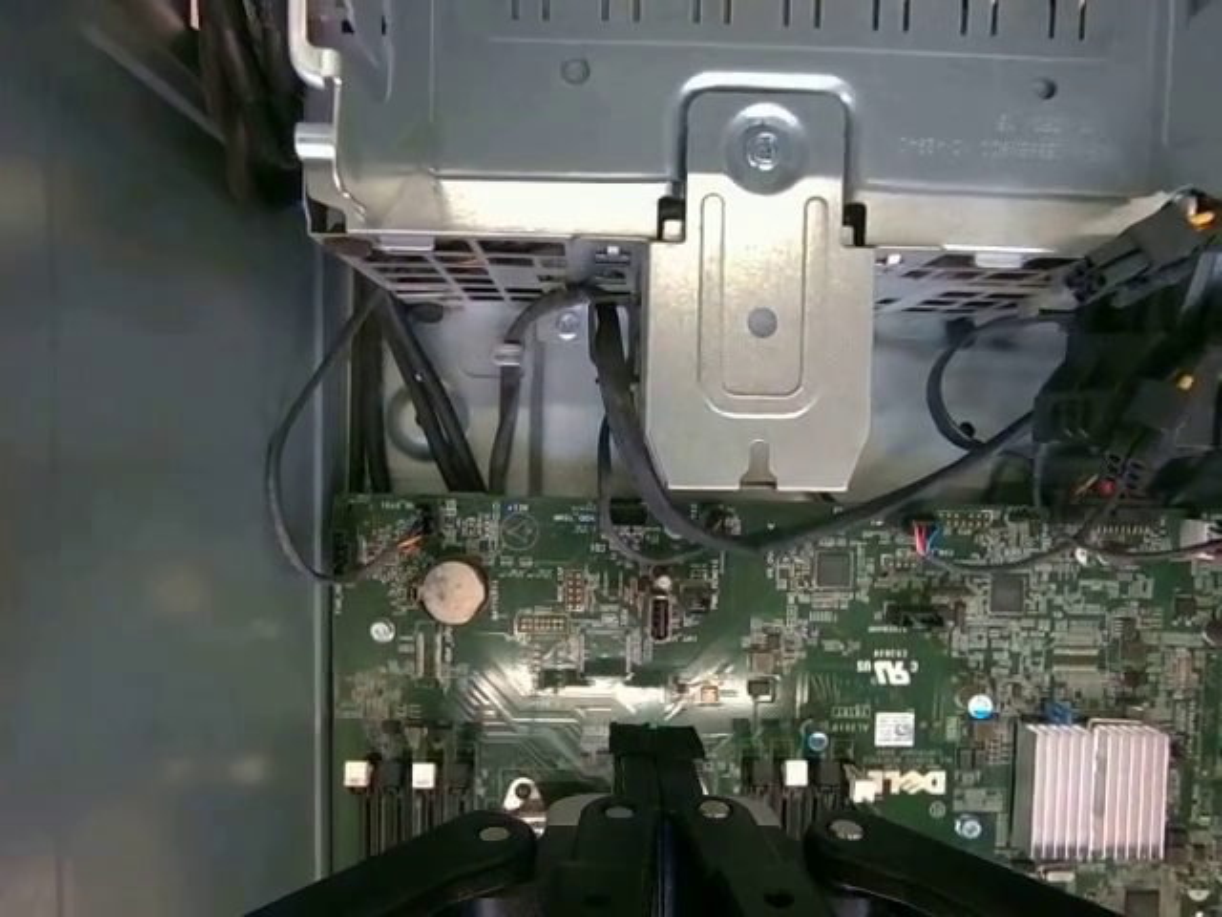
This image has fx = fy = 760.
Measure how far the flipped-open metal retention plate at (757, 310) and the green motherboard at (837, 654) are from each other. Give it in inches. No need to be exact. 5 inches
